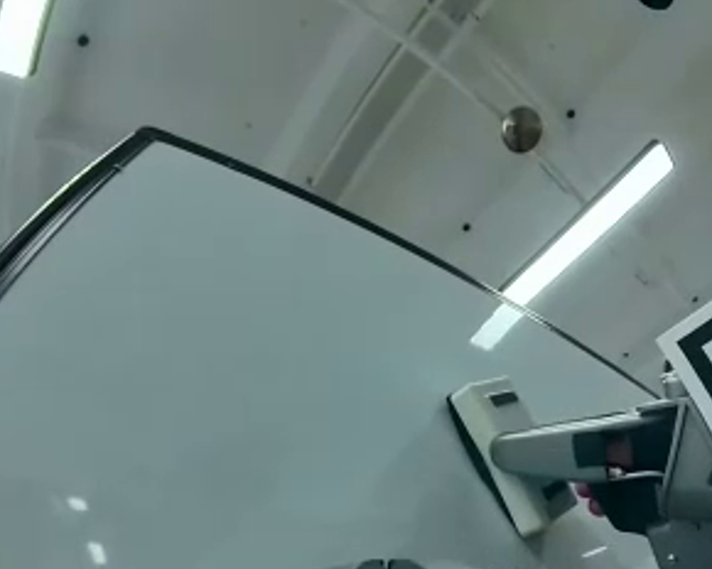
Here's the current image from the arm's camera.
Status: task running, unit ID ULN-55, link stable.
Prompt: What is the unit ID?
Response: It's ULN-55.

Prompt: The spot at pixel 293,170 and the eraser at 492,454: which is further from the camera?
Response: The spot at pixel 293,170.

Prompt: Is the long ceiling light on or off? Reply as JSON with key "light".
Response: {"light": "on"}

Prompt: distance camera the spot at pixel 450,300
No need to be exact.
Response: Roughly 44 cm.

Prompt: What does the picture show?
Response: A gripper holds a pale block-shaped eraser against a large whiteboard, with a ceiling and bright lights above.

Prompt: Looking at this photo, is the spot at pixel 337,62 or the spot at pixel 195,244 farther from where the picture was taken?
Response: The spot at pixel 337,62.

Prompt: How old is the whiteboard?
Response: The photo can't show how old the whiteboard is.

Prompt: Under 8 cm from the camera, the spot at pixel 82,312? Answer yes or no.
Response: No.

